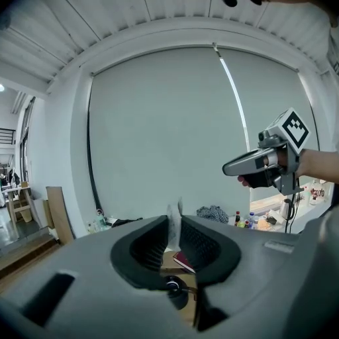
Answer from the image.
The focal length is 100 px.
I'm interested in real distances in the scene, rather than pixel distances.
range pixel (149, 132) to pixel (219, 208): 91.5 centimeters
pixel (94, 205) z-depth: 103.7 centimeters
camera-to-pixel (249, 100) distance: 72.3 centimeters
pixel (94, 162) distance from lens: 104.2 centimeters
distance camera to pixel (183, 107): 82.5 centimeters
